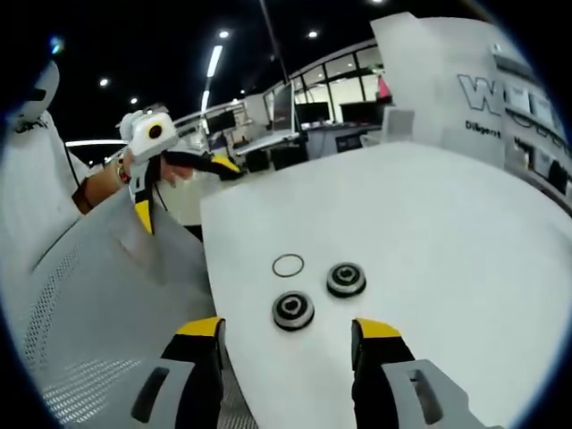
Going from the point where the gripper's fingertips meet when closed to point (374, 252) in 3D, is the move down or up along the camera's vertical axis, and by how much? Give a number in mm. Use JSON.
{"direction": "up", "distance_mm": 28}

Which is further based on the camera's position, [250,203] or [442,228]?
[250,203]

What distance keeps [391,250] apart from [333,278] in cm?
10.2

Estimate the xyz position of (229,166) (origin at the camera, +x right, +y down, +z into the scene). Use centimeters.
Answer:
(-9.0, -9.3, 26.7)

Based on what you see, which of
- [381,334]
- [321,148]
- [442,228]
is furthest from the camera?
[321,148]

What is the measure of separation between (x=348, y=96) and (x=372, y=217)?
3.83 metres

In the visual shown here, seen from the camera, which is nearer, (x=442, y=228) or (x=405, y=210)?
(x=442, y=228)

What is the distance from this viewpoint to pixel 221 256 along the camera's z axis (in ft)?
0.98

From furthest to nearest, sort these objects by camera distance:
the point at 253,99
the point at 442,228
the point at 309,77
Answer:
1. the point at 253,99
2. the point at 309,77
3. the point at 442,228

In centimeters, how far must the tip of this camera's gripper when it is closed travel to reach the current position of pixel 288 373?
6.6

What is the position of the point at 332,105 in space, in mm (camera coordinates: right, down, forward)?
(952, -2665, 3432)

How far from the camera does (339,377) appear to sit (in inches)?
4.63

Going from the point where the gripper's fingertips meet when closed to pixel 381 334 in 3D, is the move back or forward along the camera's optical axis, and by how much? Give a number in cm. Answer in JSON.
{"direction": "back", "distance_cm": 5.4}

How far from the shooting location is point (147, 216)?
0.18 m

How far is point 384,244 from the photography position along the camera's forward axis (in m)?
0.25

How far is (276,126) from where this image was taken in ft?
2.87

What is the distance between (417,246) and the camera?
0.23 metres

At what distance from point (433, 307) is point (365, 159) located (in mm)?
614

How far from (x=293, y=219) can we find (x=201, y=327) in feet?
0.93

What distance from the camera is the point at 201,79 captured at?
9.426 ft

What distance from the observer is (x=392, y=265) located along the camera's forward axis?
0.21m

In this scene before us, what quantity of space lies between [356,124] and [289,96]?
6.087ft

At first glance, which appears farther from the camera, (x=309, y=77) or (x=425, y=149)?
(x=309, y=77)

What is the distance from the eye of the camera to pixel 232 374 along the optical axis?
0.14m

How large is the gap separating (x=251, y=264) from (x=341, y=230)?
0.495 feet

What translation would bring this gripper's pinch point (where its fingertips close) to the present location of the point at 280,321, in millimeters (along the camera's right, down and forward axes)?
(-12, 27, 38)

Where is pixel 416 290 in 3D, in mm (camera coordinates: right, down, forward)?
(145, 71, 168)
